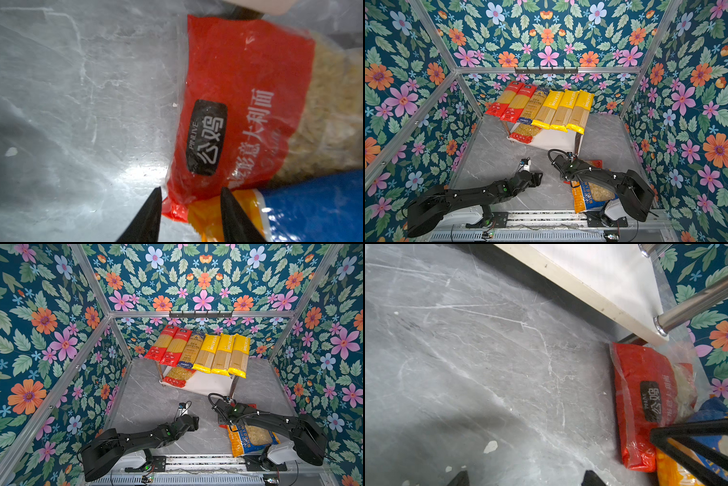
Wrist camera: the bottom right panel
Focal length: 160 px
(1) Distance from the jaw tips to the chrome leg at pixel (710, 295) along the approach axis, in millimeters? Digits only.
Solution: 138
(2) Across and up/down, how far is the chrome leg at pixel (710, 295) from where the TCP is pointing, in millimeters? Digits only. Use signs: + is left and up.
Solution: (-205, +95)
